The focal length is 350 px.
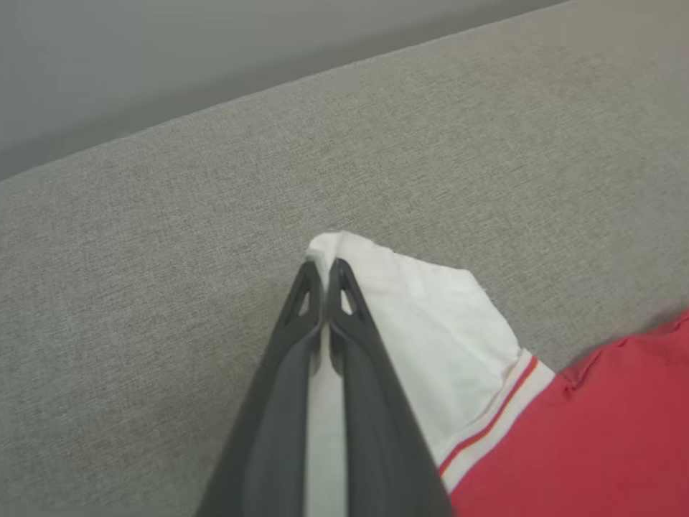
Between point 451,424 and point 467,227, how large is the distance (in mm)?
105

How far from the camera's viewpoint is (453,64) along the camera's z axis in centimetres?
26.1

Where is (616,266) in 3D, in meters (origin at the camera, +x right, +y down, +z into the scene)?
(0.156, 0.005, 0.213)

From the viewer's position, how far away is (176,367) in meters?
0.160

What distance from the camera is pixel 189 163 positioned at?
20.2 centimetres

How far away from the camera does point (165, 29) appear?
28.9 centimetres

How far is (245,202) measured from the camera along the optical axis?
194 mm

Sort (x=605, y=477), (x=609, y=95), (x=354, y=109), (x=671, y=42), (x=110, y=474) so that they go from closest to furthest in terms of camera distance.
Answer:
(x=110, y=474), (x=605, y=477), (x=354, y=109), (x=609, y=95), (x=671, y=42)

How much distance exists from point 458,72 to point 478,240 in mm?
136

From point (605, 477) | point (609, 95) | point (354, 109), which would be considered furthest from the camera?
point (609, 95)

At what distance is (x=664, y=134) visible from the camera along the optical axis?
10.16 inches

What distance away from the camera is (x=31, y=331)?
0.509 ft

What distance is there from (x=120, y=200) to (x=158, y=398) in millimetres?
111

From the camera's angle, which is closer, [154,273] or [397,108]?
[154,273]

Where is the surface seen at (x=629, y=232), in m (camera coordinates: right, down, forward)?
(0.172, -0.016, 0.222)

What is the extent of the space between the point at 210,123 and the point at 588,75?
282 millimetres

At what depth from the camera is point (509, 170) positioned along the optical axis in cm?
22.5

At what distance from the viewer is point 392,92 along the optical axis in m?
0.242

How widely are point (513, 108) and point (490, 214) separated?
9.1 cm

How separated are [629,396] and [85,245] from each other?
29.4 centimetres

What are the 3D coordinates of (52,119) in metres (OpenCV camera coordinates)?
(-0.264, -0.126, 0.285)

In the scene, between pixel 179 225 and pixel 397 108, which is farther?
pixel 397 108
